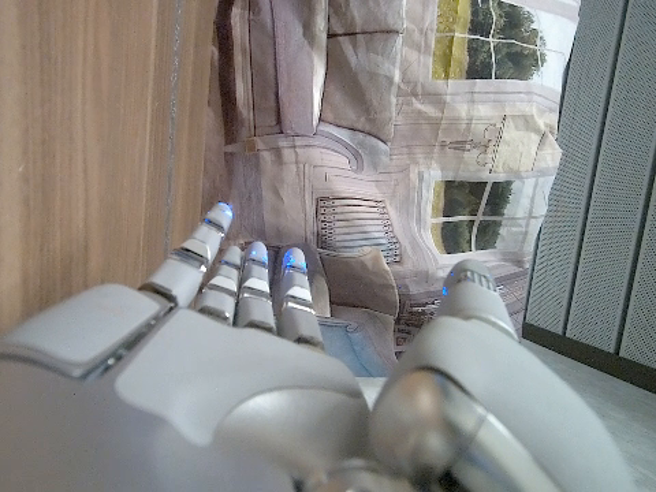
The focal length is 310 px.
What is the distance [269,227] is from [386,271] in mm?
260

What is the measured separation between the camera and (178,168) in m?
0.405

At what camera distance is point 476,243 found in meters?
0.810

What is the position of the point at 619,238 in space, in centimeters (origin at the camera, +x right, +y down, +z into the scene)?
(110.6, -2.2, 133.7)

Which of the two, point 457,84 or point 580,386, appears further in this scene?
point 580,386

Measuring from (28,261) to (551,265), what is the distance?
1.811 meters

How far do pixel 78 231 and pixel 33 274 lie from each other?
4.4 centimetres

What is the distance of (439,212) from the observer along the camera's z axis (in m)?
0.761

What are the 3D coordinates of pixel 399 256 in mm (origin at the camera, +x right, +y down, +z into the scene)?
(147, 22, 676)

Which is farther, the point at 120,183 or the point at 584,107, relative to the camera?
the point at 584,107

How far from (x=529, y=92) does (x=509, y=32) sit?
118mm

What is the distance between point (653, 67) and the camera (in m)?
1.326

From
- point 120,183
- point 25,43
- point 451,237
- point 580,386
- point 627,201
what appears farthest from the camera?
point 627,201

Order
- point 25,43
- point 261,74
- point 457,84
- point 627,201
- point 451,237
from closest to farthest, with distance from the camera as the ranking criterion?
1. point 25,43
2. point 261,74
3. point 457,84
4. point 451,237
5. point 627,201

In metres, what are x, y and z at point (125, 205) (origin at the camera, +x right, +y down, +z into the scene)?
(-0.172, -0.031, 0.239)

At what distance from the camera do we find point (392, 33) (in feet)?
2.065

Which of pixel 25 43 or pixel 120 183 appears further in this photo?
pixel 120 183

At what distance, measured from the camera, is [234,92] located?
23.15 inches

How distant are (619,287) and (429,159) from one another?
3.644 ft

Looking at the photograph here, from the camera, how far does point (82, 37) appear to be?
16.5 cm

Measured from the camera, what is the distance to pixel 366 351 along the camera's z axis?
73.7cm

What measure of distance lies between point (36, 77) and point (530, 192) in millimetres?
881

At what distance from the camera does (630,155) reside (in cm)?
134.6
